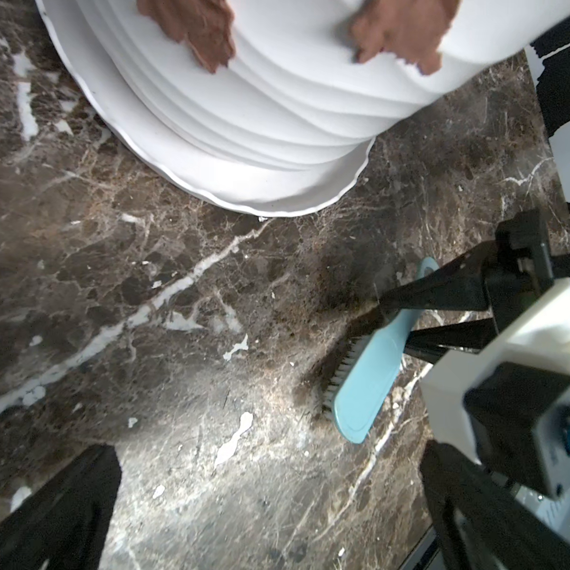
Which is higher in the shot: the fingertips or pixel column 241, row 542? The fingertips.
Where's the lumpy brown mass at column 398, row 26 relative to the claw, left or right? Right.
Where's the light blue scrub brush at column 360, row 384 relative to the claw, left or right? Right.
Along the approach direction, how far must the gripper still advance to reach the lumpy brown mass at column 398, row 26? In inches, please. 1.8 inches.
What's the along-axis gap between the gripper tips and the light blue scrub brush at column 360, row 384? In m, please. 0.083 metres.
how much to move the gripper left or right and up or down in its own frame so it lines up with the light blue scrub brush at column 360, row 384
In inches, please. 2.2 inches to the right, 2.2 inches down.
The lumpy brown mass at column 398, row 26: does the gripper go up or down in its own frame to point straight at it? Up.
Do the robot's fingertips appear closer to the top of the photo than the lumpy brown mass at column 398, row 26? No.
